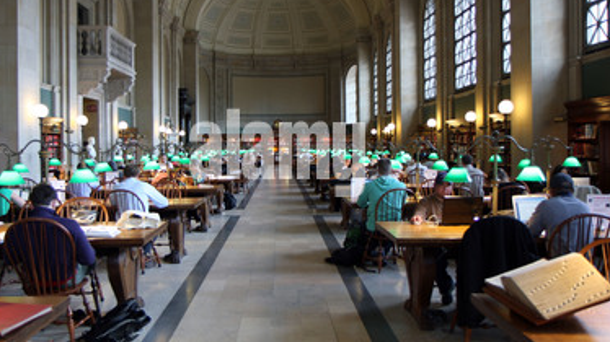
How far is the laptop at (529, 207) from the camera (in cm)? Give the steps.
Endpoints: (512, 197), (546, 197)
Physical span ~ 31.9 cm
Apparent span = 546 - 512 = 34 px
Focal length ~ 520 px
Distance = focal length * physical span / apparent span = 520 * 31.9 / 34 = 487.9 cm
